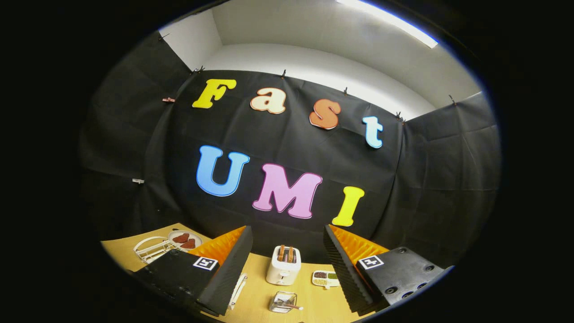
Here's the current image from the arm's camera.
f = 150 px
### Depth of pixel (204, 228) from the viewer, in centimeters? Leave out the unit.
74.5

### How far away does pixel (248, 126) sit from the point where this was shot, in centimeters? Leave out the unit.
86.2

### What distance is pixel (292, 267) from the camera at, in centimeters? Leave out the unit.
44.8

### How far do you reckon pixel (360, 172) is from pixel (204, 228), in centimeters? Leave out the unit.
110.8

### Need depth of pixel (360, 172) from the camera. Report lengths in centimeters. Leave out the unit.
90.6

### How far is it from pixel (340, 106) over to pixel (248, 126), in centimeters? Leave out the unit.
69.4

